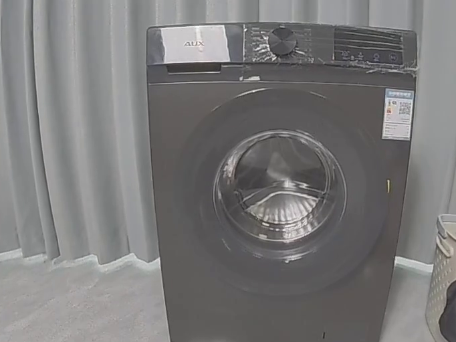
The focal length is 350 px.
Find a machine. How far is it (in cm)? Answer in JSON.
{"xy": [278, 125], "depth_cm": 73.8}
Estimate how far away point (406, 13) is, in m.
1.08
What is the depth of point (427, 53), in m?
1.20
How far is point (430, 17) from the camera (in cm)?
114.6
